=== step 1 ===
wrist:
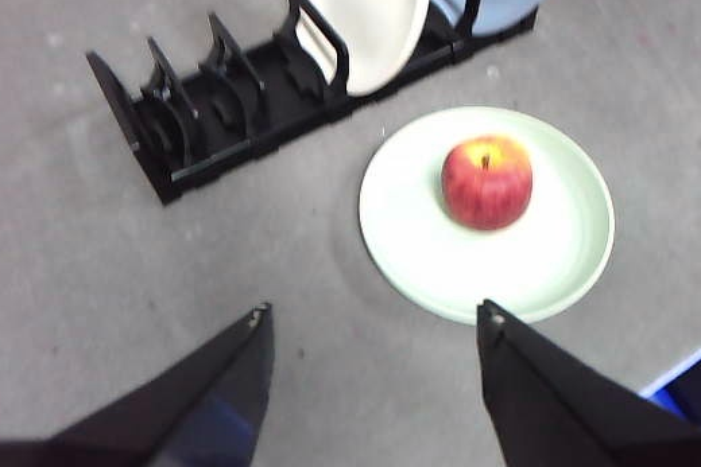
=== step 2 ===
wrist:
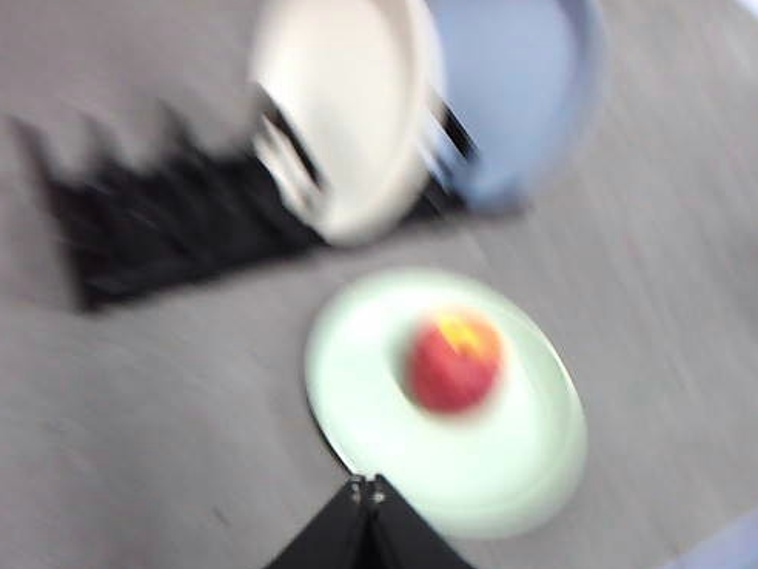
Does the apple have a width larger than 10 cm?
Nope.

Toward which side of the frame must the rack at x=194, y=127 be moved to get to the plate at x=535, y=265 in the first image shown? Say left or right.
Right.

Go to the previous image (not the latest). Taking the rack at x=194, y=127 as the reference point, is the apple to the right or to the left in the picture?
Right.

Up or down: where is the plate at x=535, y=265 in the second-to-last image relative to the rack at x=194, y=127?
Down.

